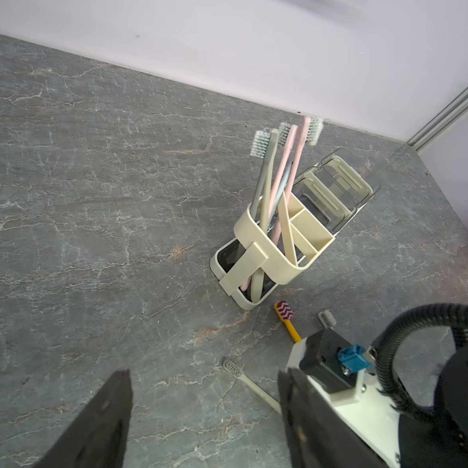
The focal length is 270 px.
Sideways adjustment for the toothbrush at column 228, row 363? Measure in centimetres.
Right 3.0 centimetres

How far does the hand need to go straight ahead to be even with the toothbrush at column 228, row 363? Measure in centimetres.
13.9 centimetres

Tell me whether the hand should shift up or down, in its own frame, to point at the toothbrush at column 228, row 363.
Down

